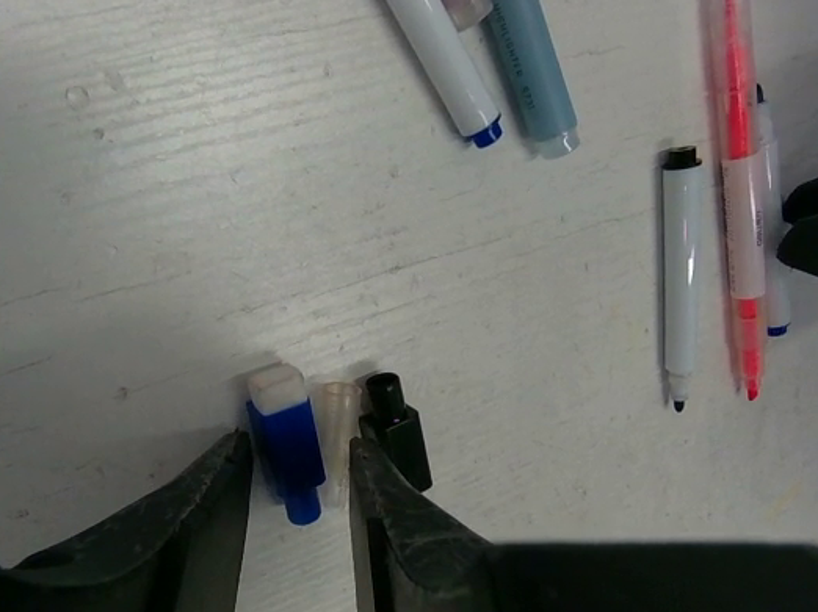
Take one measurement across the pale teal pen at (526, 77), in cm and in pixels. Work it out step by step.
Physical size ≈ 1.2 cm
Endpoints: (507, 84), (559, 68)
Apparent size = √((559 − 507)² + (84 − 68)²) = 54 px
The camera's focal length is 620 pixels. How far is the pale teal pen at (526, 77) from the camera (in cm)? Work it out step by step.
Depth = focal length × physical size / apparent size = 620 × 1.2 / 54 = 13.8 cm
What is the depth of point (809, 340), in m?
0.24
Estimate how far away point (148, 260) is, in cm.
13.0
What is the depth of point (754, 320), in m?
0.21
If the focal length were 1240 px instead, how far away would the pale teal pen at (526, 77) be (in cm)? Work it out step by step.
Depth = focal length × physical size / apparent size = 1240 × 1.2 / 54 = 27.6 cm
